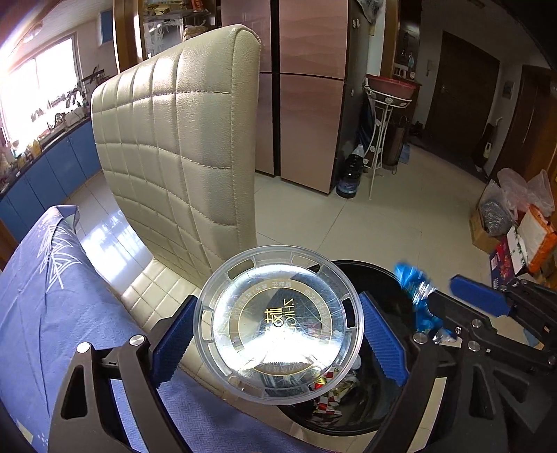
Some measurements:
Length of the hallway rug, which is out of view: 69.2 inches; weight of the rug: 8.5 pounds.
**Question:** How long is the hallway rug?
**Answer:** 69.2 inches

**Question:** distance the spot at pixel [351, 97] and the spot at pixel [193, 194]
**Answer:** 1.236 m.

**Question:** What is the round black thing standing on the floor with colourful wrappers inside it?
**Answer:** It is a trash bin.

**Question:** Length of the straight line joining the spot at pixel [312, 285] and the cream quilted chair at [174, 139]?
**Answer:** 0.188 m.

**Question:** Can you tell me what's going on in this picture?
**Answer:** A gripper holds something crumpled and blue near a black bin on a tiled floor, beside a cream padded chair and a table with a blue-purple cloth, with a kitchen area behind.

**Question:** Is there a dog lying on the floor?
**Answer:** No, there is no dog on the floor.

